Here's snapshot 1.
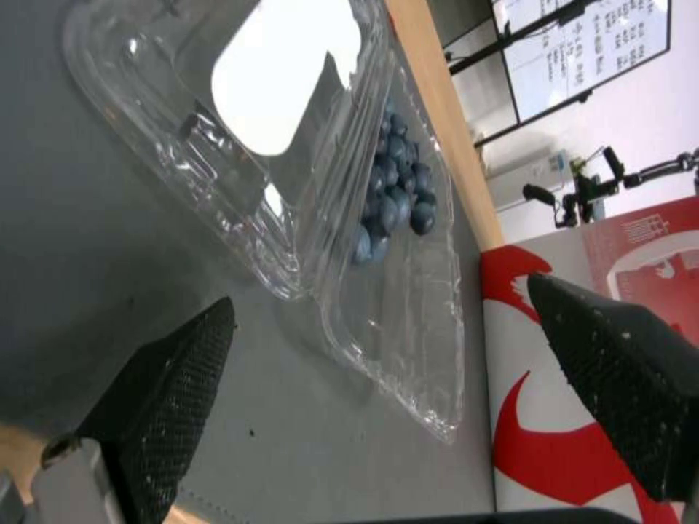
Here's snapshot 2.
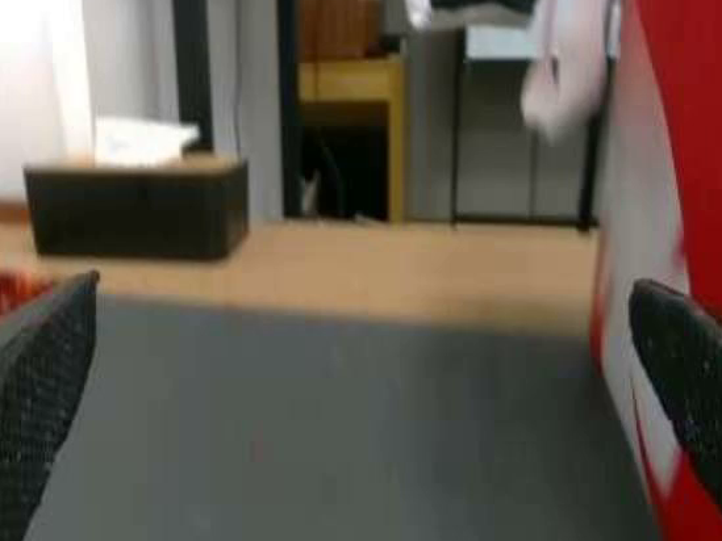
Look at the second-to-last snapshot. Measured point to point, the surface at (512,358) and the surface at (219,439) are 412 mm apart.
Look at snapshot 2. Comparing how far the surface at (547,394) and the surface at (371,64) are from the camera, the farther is the surface at (371,64).
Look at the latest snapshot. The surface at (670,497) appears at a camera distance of 302 mm.
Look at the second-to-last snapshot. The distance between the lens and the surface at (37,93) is 96 mm.
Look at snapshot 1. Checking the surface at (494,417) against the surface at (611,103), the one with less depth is the surface at (494,417).
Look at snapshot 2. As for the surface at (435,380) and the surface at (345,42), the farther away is the surface at (345,42).
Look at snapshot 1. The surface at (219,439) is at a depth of 122 mm.
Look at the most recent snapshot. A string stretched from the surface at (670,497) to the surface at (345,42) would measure 2345 mm.
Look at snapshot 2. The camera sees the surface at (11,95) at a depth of 821 mm.
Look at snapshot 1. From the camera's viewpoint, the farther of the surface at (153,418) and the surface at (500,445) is the surface at (500,445).
